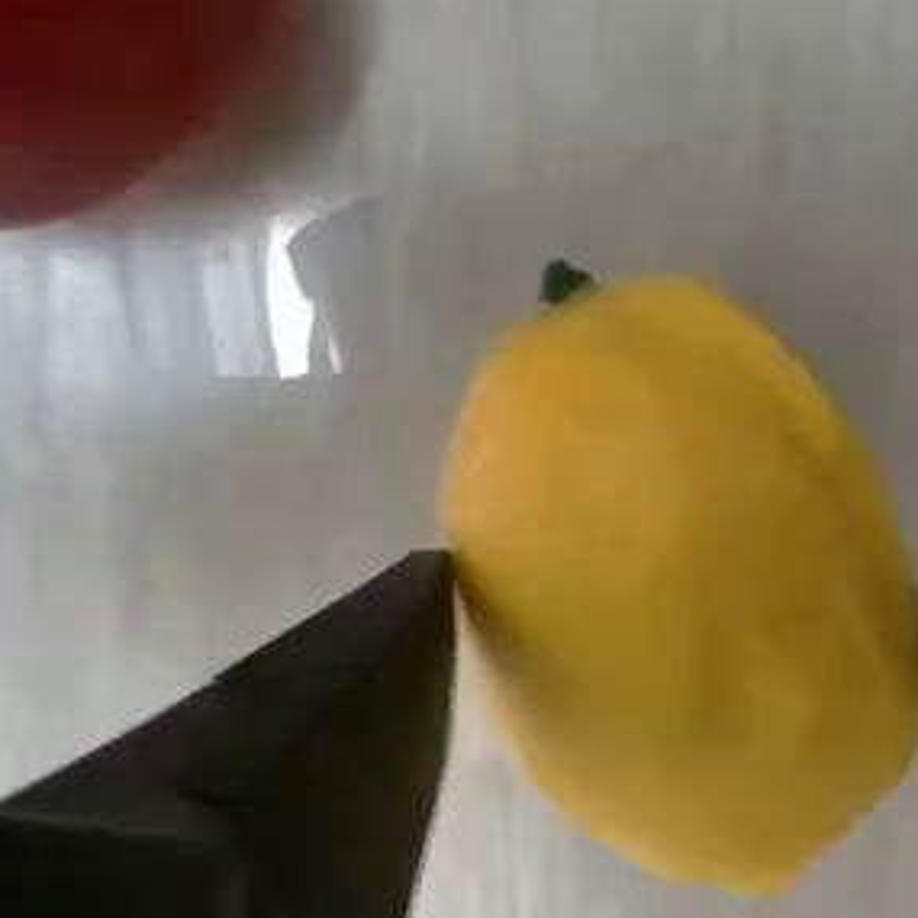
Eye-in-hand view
Compared with 9.1 cm, is the yellow lemon located at 671,523 wider? Return a boolean.
False
Which lateral direction should the yellow lemon located at 671,523 be displaced in so that it is horizontally centred in the frame, the camera remaining stationary?
Left
